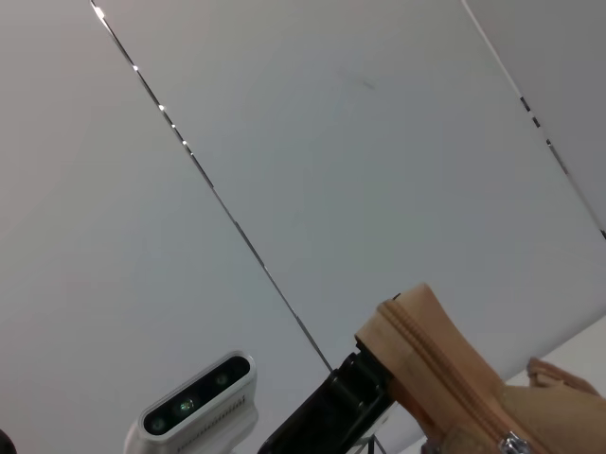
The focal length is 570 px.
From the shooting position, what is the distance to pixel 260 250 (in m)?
0.724

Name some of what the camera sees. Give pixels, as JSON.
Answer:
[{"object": "corner fabric", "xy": [421, 345]}, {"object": "zipper", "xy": [454, 383]}]

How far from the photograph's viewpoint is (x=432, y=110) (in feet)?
2.436

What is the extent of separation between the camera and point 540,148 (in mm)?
760

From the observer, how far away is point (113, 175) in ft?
2.298

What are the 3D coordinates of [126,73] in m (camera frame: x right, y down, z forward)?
(-0.221, -0.187, 0.698)

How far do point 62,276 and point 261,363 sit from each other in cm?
26.6

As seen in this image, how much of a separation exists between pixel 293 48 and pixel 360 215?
226 millimetres

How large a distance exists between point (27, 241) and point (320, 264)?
1.163 feet

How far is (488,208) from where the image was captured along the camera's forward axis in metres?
0.755

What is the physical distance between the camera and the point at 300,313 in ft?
2.404

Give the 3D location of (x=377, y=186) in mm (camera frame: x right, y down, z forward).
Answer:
(87, -54, 738)

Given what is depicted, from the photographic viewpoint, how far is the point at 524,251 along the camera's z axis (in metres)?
0.763

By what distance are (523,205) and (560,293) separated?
0.421ft

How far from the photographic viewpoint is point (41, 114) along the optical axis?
68.8 cm
